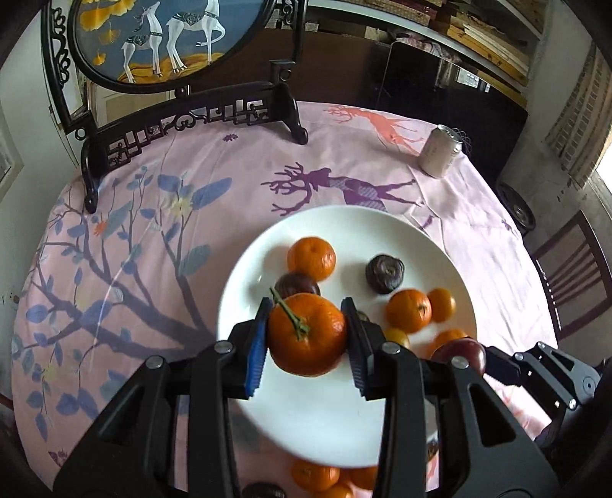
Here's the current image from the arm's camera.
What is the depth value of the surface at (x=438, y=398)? Roughly 6.1 cm from the viewpoint.
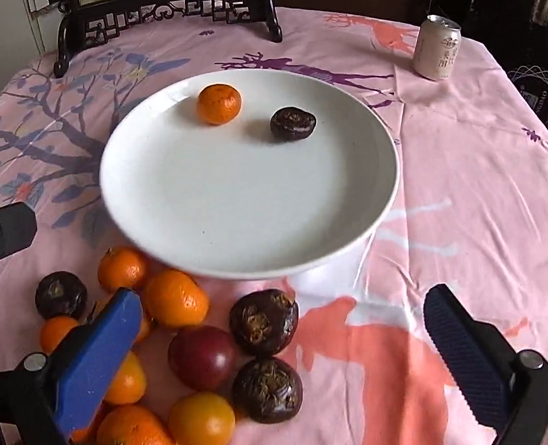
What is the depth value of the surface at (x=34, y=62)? Roughly 45.8 cm from the viewpoint.
